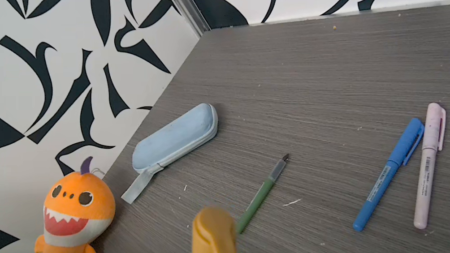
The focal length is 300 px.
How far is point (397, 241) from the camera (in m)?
0.294
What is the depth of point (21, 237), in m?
0.627
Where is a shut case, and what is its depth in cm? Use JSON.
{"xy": [176, 139], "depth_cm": 52.8}
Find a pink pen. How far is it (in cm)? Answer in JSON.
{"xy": [430, 164], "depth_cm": 30.7}
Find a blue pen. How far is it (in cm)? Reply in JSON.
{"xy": [389, 173], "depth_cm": 32.5}
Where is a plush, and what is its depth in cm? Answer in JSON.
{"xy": [75, 220], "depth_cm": 49.1}
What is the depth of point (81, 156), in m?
0.684
